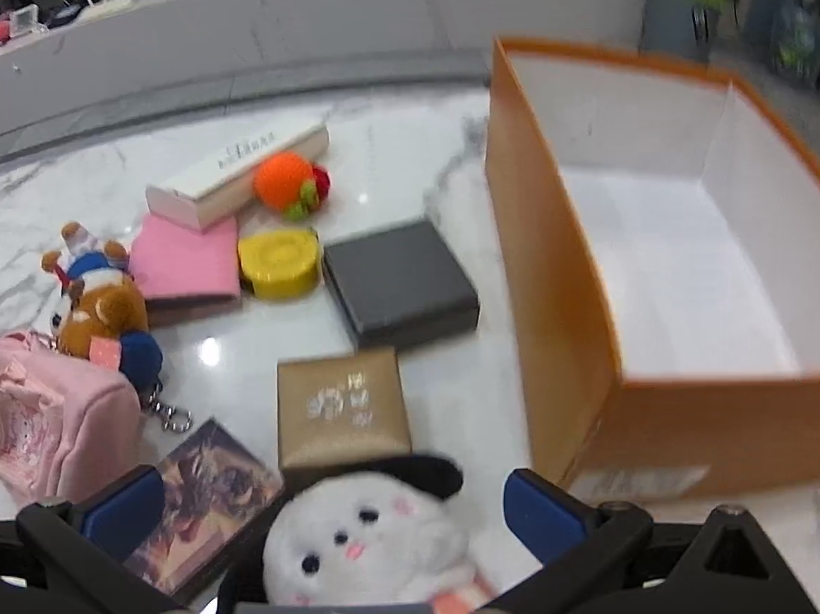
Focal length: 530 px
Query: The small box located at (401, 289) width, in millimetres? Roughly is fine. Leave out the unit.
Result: 74
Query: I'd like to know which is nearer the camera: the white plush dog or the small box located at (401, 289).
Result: white plush dog
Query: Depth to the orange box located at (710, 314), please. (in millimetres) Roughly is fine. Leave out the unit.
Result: 293
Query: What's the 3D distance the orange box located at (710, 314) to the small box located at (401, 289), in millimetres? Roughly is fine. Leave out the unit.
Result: 218
